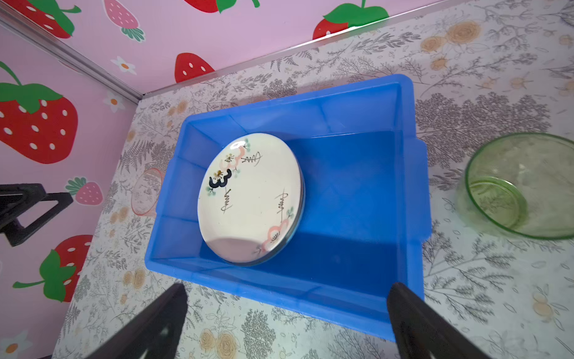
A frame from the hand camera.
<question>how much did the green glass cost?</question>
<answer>Can't tell the price of the glass from a photo.</answer>
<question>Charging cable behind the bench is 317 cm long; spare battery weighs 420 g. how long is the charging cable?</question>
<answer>The charging cable is 317 cm long.</answer>
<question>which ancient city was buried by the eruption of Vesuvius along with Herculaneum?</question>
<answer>Pompeii</answer>
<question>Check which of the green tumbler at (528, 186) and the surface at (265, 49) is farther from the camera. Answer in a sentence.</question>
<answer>The surface at (265, 49) lies farther out.</answer>
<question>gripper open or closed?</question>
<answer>Open, fingers wide apart</answer>
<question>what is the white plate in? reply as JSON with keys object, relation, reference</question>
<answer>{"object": "white plate", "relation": "in", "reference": "blue bin"}</answer>
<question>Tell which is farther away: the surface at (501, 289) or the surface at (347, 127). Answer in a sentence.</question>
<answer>I think the surface at (347, 127).</answer>
